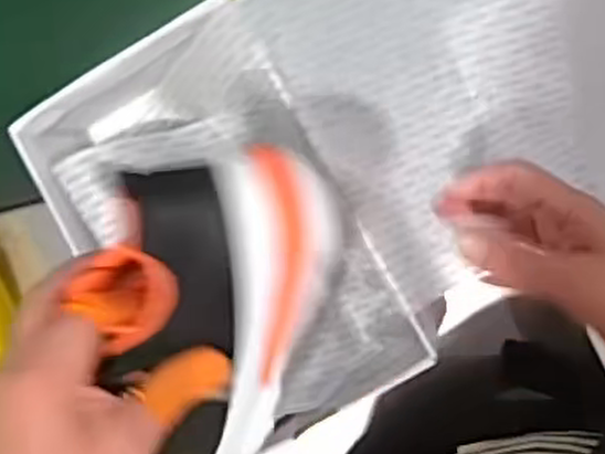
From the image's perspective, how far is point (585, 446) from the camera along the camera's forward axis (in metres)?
0.475

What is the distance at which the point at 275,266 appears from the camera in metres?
0.404

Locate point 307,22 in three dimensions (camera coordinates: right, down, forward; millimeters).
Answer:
(4, -141, 579)

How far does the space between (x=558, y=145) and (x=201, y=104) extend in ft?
0.896

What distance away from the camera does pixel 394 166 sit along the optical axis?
60.2 centimetres

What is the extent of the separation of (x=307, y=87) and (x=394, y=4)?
0.086 meters

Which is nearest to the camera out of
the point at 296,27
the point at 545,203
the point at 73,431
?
the point at 73,431

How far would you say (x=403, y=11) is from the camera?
23.26 inches

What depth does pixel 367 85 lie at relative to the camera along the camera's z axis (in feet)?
1.954

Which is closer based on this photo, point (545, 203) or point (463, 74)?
point (545, 203)

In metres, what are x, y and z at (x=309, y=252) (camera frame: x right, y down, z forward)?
(0.004, 0.012, 0.412)

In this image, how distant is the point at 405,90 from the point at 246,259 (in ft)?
0.815

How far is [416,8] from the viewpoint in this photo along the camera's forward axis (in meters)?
0.591

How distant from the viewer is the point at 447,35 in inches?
23.42

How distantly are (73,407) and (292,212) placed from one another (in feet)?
0.427

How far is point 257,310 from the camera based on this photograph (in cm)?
42.1

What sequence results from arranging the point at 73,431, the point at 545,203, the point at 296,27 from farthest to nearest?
the point at 296,27
the point at 545,203
the point at 73,431

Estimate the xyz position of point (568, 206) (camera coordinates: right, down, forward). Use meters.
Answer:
(0.133, -0.011, 0.424)

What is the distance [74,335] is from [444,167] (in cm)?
30.5

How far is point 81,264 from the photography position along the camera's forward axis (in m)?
0.455

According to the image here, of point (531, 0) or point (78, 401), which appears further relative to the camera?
point (531, 0)

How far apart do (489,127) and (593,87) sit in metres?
0.131
